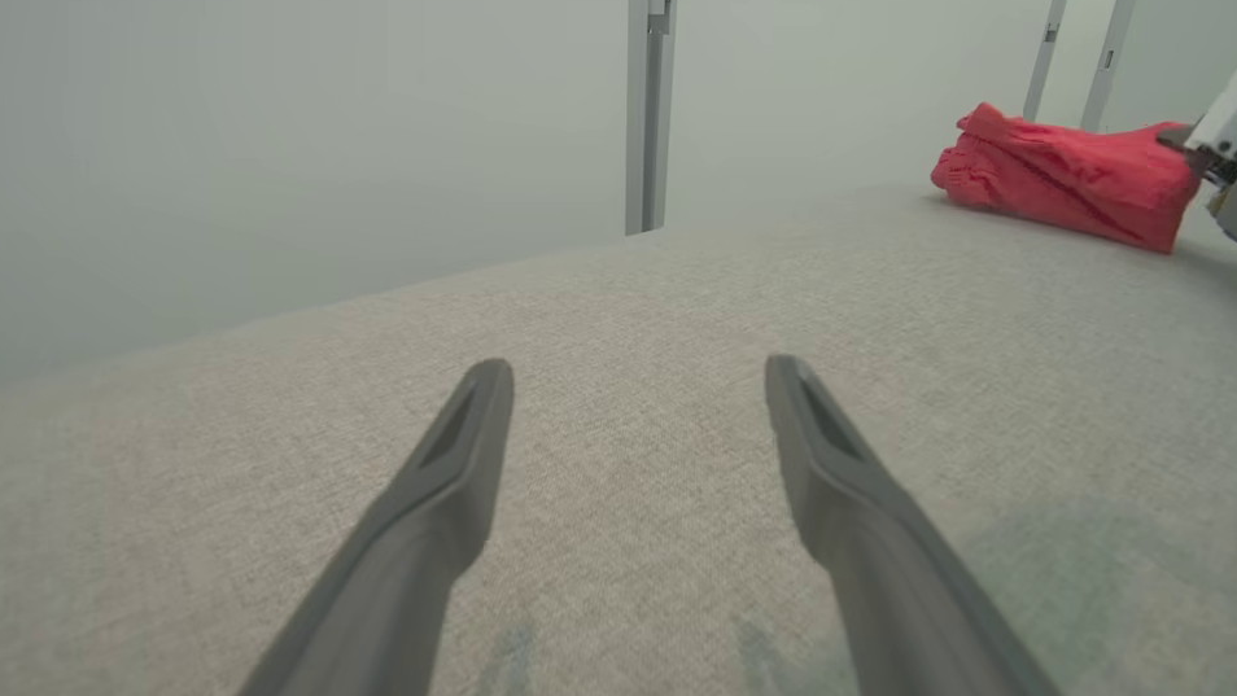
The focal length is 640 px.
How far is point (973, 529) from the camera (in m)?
0.16
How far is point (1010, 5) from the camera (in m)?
1.08
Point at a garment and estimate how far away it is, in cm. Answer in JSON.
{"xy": [1058, 175], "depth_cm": 40.5}
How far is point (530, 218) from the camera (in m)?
0.67
